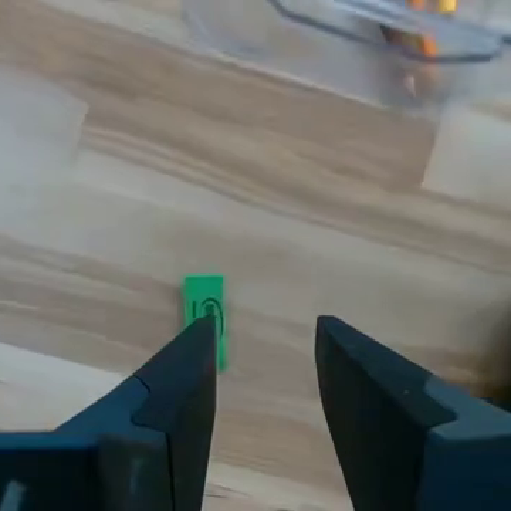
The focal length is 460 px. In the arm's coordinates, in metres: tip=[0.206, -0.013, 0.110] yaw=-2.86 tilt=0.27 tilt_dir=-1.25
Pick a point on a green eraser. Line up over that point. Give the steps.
Green eraser: at (202, 286)
Spot straight below the gripper: (253, 272)
Error right in the picture ≈ -0.026 m
Error up in the picture ≈ -0.006 m
Picture right, in the arm's axes = (cos(yaw), sin(yaw)) = (cos(-2.86), sin(-2.86)) = (-0.961, -0.278)
Picture up, in the arm's axes = (-sin(yaw), cos(yaw)) = (0.278, -0.961)
Move = error right × picture right + error up × picture up = -0.026 × (-0.961, -0.278) + (-0.006) × (0.278, -0.961) = (0.023, 0.013) m
New position = tip + move = (0.206, -0.013) + (0.023, 0.013) = (0.229, 0.000) m
Length of the move = √(0.023² + 0.013²) = 0.026 m
Lined up to begin with (within 0.02 m)? 0.026 ≥ 0.02, so no
